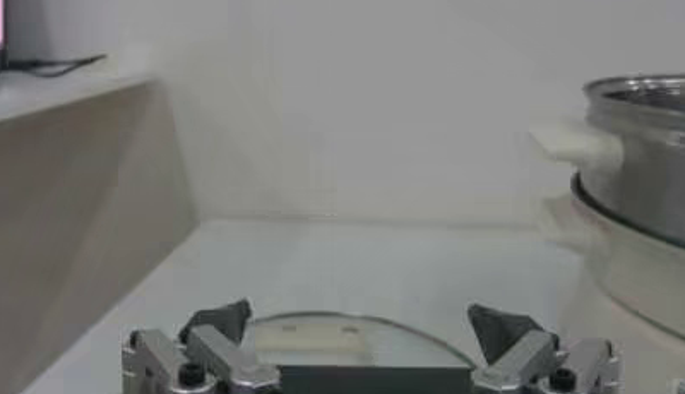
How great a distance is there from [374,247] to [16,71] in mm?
501

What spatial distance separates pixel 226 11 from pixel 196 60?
0.080 meters

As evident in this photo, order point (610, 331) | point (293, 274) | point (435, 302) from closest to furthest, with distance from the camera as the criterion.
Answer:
point (610, 331), point (435, 302), point (293, 274)

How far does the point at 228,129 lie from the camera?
30.39 inches

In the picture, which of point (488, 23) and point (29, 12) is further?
point (29, 12)

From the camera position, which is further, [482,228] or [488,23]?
[482,228]

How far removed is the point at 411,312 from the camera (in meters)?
0.551

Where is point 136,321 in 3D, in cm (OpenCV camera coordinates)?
(-20.2, 12.1, 55.4)

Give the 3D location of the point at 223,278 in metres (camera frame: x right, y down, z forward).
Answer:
(-0.133, 0.090, 0.631)

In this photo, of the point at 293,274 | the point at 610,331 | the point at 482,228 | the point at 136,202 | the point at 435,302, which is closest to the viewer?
the point at 610,331

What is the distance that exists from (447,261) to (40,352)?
0.731 meters

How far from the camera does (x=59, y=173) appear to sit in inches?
33.12

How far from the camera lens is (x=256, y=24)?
2.373ft

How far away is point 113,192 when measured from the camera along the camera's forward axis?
0.834m

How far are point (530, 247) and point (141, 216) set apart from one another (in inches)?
21.61

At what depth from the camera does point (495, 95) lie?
69.6 centimetres

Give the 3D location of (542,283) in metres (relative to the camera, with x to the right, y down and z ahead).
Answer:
(0.209, 0.090, 0.594)

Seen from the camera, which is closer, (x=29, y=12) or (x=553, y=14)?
(x=553, y=14)

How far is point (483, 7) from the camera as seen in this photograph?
26.34 inches

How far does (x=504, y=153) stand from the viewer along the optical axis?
0.715 meters

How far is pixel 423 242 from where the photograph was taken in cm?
70.2

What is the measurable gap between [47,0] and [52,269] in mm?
413

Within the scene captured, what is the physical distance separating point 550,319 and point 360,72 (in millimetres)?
373
